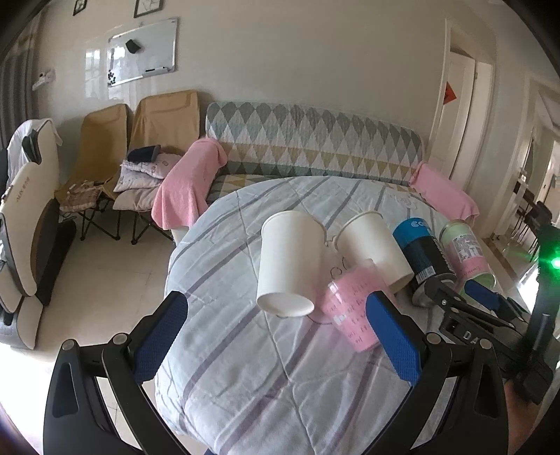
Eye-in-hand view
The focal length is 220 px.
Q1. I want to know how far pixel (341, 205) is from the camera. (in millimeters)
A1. 368

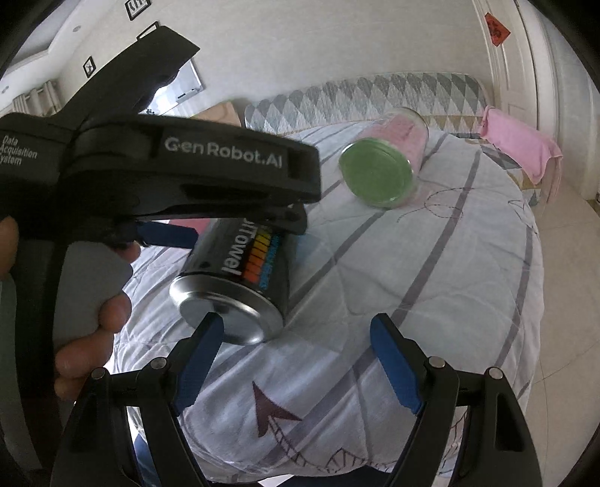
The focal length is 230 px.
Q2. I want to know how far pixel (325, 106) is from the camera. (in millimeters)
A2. 1101

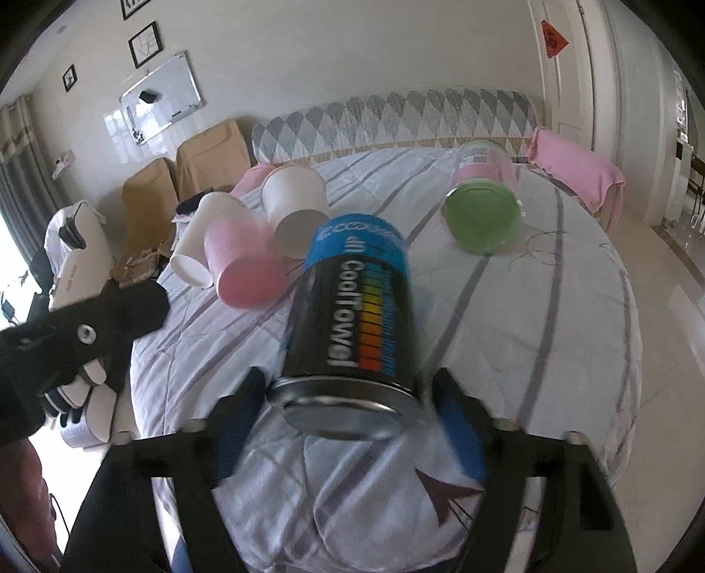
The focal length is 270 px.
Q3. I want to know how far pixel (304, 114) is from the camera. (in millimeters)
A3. 1131

